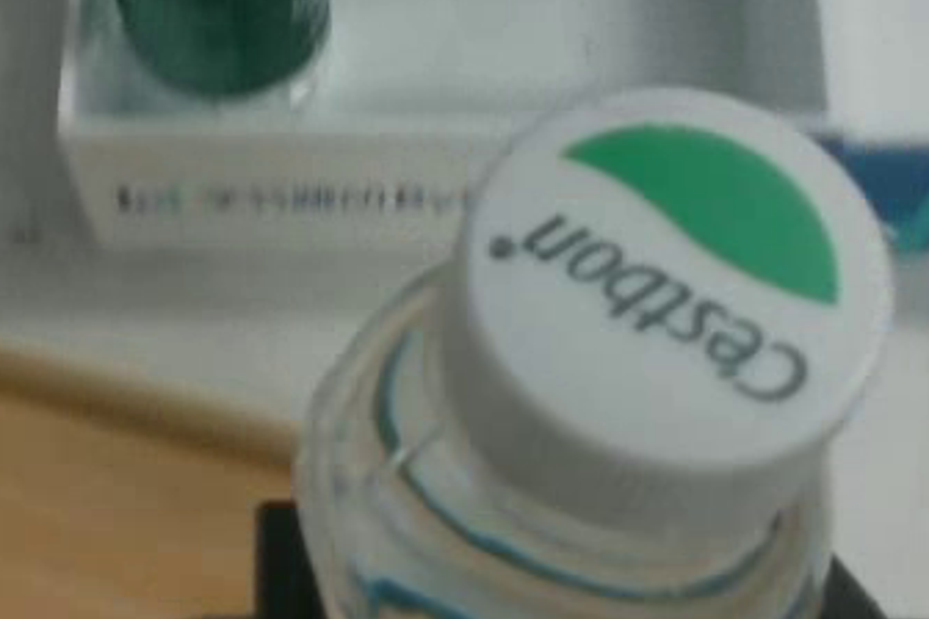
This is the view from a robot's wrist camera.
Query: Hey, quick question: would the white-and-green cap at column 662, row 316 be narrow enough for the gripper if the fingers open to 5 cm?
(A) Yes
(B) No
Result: A
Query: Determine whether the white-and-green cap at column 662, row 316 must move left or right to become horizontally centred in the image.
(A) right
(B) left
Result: B
